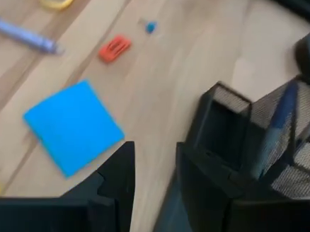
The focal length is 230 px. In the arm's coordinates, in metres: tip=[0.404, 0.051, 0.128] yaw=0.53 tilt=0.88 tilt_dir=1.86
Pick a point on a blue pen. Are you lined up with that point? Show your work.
Blue pen: pixel (279, 117)
Spot straight below the gripper: (105, 191)
Gap right in the picture ≈ 0.157 m
Gap up in the picture ≈ 0.066 m
Picture right, in the arm's axes = (cos(yaw), sin(yaw)) = (cos(0.53), sin(0.53)) = (0.863, 0.506)
Picture up, in the arm's axes = (-sin(yaw), cos(yaw)) = (-0.506, 0.863)
Move = gap right × picture right + gap up × picture up = 0.157 × (0.863, 0.506) + 0.066 × (-0.506, 0.863) = (0.102, 0.136) m
Goal = tip + move = (0.404, 0.051) + (0.102, 0.136) = (0.506, 0.187) m
Distance to move = √(0.102² + 0.136²) = 0.170 m
Lined up (within 0.02 m)? 0.170 ≥ 0.02, so no
